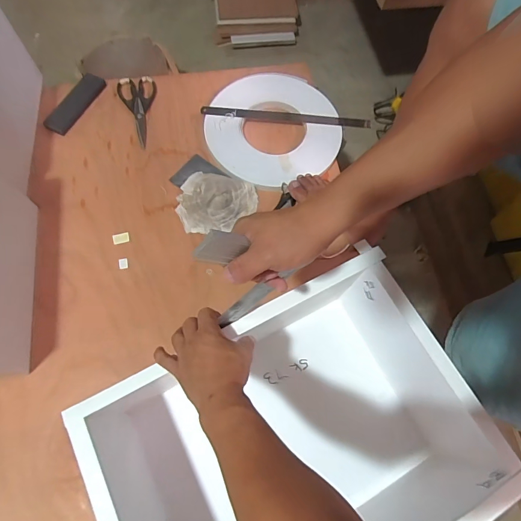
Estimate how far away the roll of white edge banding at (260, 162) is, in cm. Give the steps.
Endpoints: (203, 131), (342, 131)
True size ~ 34.6 cm
Apparent size = 342 - 203 = 139 px
Focal length ~ 360 px
Depth = focal length * true size / apparent size = 360 * 34.6 / 139 = 89.6 cm
